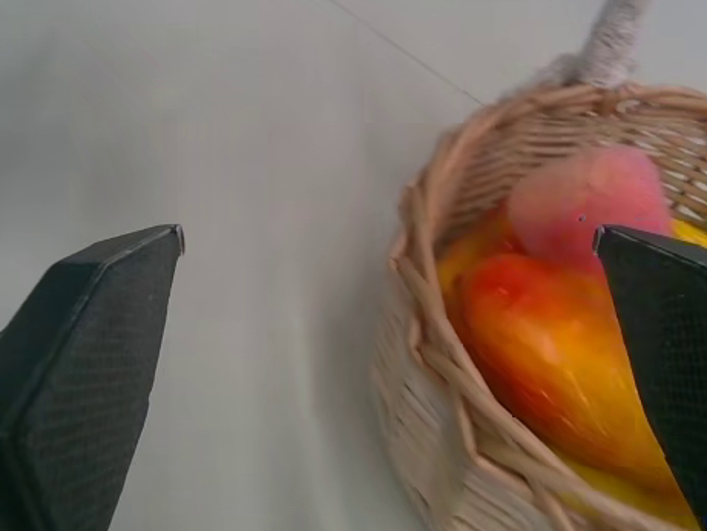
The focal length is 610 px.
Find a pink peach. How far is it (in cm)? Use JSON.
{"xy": [588, 204], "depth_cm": 22.2}
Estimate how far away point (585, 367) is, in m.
0.19
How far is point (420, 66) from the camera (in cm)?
43.4
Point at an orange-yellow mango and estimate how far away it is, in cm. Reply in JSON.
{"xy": [549, 352], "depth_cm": 19.1}
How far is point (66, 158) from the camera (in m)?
0.34
